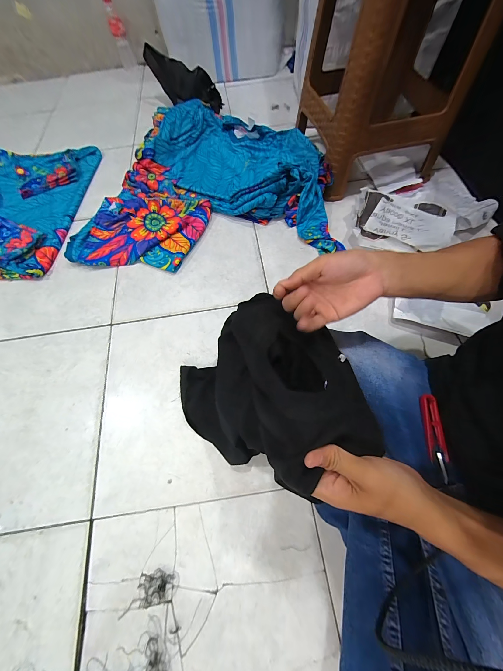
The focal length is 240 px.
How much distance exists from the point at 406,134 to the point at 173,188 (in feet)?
2.128

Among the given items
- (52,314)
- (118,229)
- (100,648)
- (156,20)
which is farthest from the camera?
(156,20)

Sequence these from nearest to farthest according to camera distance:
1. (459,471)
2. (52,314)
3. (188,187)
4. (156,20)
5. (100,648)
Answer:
(459,471), (100,648), (52,314), (188,187), (156,20)

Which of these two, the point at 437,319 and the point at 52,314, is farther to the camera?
the point at 52,314

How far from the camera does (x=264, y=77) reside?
1.100 meters

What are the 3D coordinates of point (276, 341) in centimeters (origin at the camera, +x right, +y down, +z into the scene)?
(3.4, 0.8, 31.8)

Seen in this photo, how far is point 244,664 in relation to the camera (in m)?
0.355

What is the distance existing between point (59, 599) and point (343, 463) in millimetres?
527

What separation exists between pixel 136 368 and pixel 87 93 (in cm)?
130.8

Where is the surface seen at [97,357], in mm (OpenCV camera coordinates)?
(-362, 53, 557)

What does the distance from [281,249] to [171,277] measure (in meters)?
0.310

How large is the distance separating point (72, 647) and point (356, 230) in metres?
0.959

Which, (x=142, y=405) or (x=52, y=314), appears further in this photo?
(x=52, y=314)

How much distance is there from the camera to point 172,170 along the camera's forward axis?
0.746 metres

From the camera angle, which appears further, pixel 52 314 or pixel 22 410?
pixel 52 314

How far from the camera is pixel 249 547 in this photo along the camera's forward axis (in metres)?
0.412

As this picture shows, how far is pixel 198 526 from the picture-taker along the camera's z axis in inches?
16.88

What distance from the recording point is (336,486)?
0.223m

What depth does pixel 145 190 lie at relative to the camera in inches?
28.05

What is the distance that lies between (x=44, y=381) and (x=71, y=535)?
1.021ft

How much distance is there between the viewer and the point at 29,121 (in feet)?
3.373

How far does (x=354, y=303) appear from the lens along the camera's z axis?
0.296 m

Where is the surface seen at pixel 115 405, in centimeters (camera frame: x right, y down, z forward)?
(-29.3, 15.0, 51.0)
